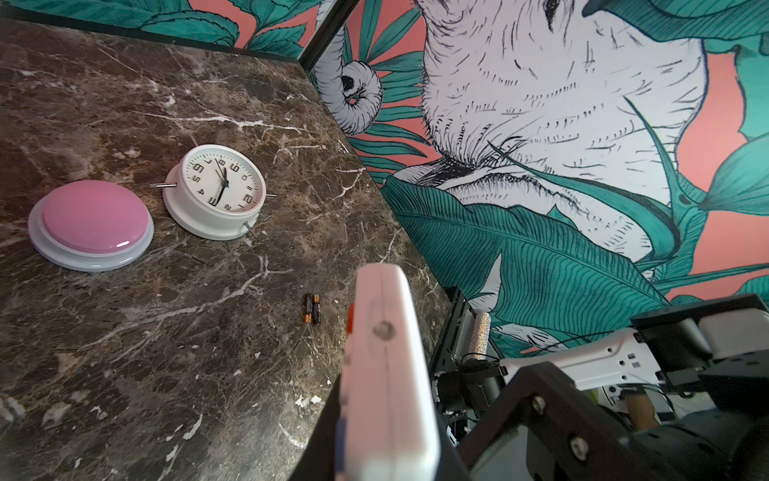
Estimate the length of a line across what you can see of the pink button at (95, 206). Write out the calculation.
Physical span ~ 6.9 cm
Edges: (95, 180), (95, 253)
Span in pixels = 253 - 180 = 73 px
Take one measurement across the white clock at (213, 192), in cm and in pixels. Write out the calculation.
Physical span ~ 11.6 cm
Edges: (193, 233), (235, 151)
Span in pixels = sqrt((235 - 193)**2 + (233 - 151)**2) = 92 px
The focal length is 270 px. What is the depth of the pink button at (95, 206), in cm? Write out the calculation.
Depth = focal length * physical span / span in pixels = 270 * 6.9 / 73 = 25.5 cm
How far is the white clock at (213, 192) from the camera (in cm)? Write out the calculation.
Depth = focal length * physical span / span in pixels = 270 * 11.6 / 92 = 34.0 cm
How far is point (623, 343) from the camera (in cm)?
37.7
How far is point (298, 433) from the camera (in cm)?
33.2
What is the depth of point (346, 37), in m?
0.68
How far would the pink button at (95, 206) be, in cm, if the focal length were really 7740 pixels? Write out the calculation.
Depth = focal length * physical span / span in pixels = 7740 * 6.9 / 73 = 731.6 cm
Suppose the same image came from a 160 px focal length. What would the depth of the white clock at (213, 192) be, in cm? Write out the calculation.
Depth = focal length * physical span / span in pixels = 160 * 11.6 / 92 = 20.2 cm
